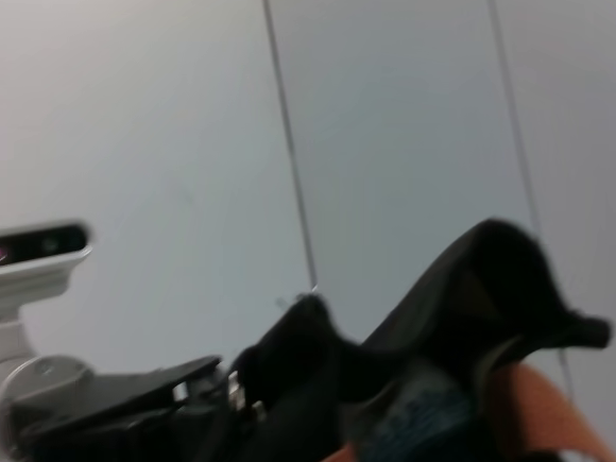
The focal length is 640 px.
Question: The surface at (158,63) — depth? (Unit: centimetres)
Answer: 81.8cm

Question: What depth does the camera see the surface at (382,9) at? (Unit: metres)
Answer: 0.680m

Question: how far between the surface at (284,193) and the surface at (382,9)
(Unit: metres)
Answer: 0.284m

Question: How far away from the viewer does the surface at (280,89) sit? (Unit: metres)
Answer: 0.856m

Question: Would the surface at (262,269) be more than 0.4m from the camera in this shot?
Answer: yes

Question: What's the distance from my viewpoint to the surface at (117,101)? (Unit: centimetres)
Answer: 79.6cm

